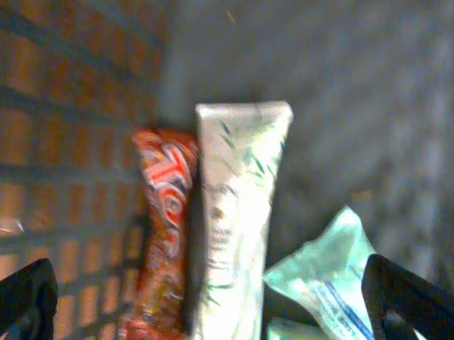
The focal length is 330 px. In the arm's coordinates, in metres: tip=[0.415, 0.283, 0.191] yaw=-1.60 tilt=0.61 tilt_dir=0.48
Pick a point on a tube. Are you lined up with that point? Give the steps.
Tube: at (243, 128)
Spot straight below the gripper: (280, 216)
Gap right in the picture ≈ -0.024 m
Gap up in the picture ≈ 0.066 m
Picture right, in the arm's axes = (cos(yaw), sin(yaw)) = (cos(-1.60), sin(-1.60)) = (-0.029, -1.000)
Picture up, in the arm's axes = (-sin(yaw), cos(yaw)) = (1.000, -0.029)
Move = gap right × picture right + gap up × picture up = -0.024 × (-0.029, -1.000) + 0.066 × (1.000, -0.029) = (0.067, 0.022) m
Target = tip + move = (0.415, 0.283) + (0.067, 0.022) = (0.482, 0.305) m
Length of the move = √(0.067² + 0.022²) = 0.071 m
Lined up (within 0.02 m)? 0.071 ≥ 0.02, so no
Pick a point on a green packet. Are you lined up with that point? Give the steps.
Green packet: at (315, 277)
Spot straight below the gripper: (280, 216)
Gap right in the picture ≈ 0.027 m
Gap up in the picture ≈ -0.033 m
Picture right, in the arm's axes = (cos(yaw), sin(yaw)) = (cos(-1.60), sin(-1.60)) = (-0.029, -1.000)
Picture up, in the arm's axes = (-sin(yaw), cos(yaw)) = (1.000, -0.029)
Move = gap right × picture right + gap up × picture up = 0.027 × (-0.029, -1.000) + (-0.033) × (1.000, -0.029) = (-0.034, -0.026) m
Target = tip + move = (0.415, 0.283) + (-0.034, -0.026) = (0.381, 0.257) m
Length of the move = √((-0.034)² + (-0.026)²) = 0.043 m
Lined up (within 0.02 m)? 0.043 ≥ 0.02, so no
